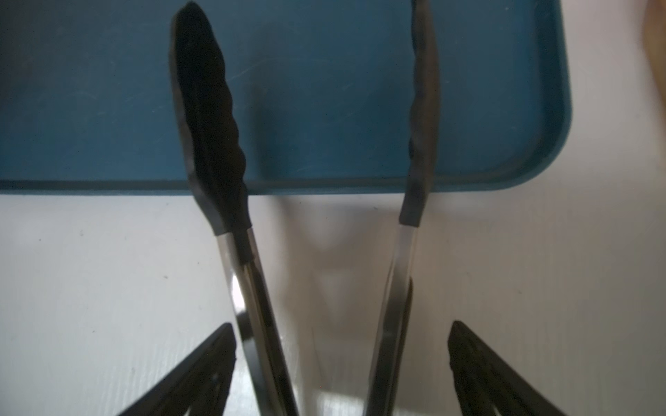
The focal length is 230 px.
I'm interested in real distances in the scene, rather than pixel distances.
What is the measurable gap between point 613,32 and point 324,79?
0.149m

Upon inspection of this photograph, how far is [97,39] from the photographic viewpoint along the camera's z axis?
157 millimetres

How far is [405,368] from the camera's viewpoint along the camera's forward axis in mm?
109

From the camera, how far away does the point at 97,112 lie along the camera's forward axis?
5.87 inches

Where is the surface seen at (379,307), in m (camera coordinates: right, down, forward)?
(0.023, 0.045, 0.114)

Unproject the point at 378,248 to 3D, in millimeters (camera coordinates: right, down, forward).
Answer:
(23, 19, 118)

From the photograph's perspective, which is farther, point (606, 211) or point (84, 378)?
point (84, 378)

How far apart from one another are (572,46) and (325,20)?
0.432 ft

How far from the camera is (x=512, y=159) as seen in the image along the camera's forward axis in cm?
11.1

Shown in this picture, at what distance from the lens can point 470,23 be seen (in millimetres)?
122

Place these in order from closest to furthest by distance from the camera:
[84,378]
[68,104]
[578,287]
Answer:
[578,287] → [84,378] → [68,104]

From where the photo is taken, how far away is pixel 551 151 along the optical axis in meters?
0.101

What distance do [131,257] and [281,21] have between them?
155mm

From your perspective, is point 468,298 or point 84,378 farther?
point 84,378

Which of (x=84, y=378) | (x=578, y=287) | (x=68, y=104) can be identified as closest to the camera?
(x=578, y=287)

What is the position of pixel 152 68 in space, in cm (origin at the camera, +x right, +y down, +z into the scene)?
(-11.3, -8.1, 14.7)

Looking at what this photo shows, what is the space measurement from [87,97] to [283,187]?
0.145m

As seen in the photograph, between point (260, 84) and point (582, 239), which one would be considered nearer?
point (582, 239)

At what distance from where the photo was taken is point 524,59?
0.115m

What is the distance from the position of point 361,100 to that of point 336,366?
127mm

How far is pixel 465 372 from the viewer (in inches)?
3.15

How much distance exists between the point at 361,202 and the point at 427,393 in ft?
0.287

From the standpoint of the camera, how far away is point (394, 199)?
120mm
